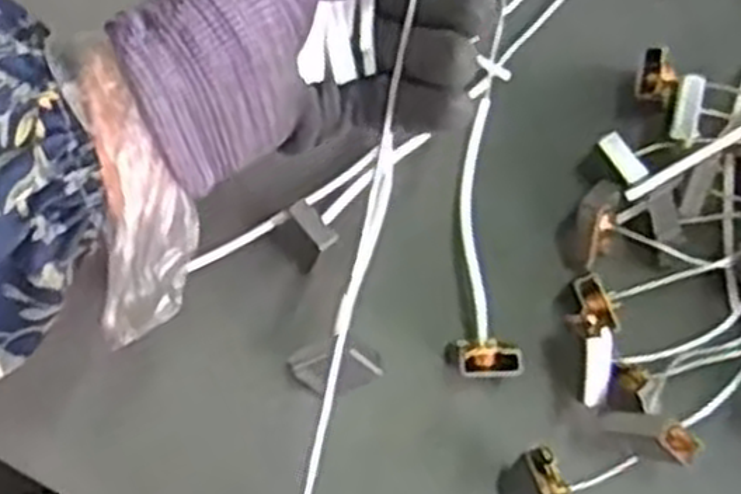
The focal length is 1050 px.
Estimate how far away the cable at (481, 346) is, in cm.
51.3
